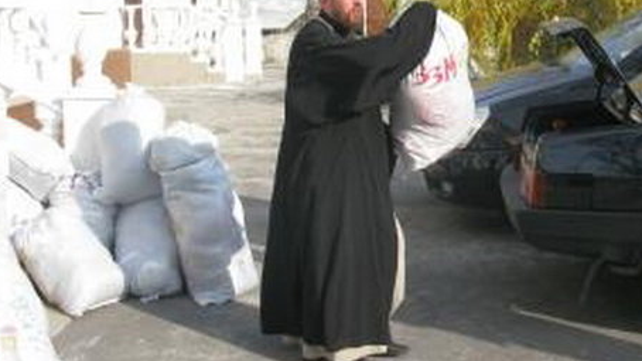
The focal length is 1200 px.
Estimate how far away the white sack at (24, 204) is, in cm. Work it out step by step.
Edge pixels: (6, 180), (31, 219)
Real size ≈ 25.4 cm
Size in the image = √((31 − 6)² + (219 − 180)²) = 46 px
Depth = focal length × real size ÷ size in the image = 1200 × 25.4 ÷ 46 = 662.6 cm
